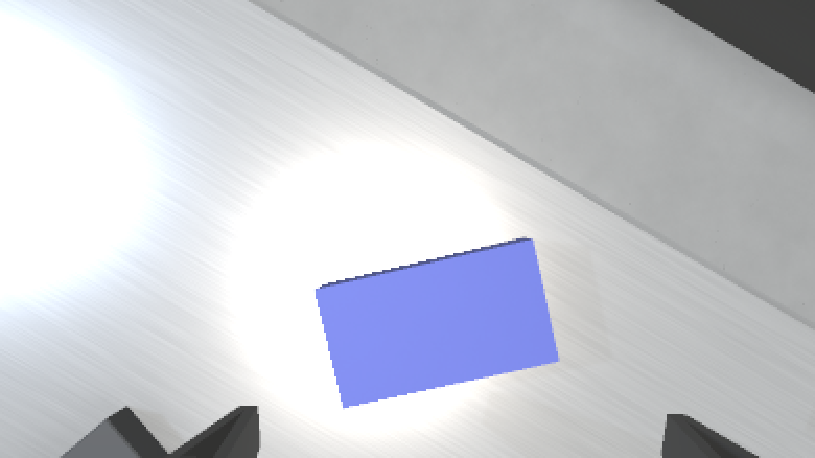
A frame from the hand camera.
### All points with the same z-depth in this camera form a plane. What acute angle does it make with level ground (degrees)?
2

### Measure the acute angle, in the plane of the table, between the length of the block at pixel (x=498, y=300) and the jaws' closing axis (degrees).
14

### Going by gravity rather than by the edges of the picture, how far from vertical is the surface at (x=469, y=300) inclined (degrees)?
90

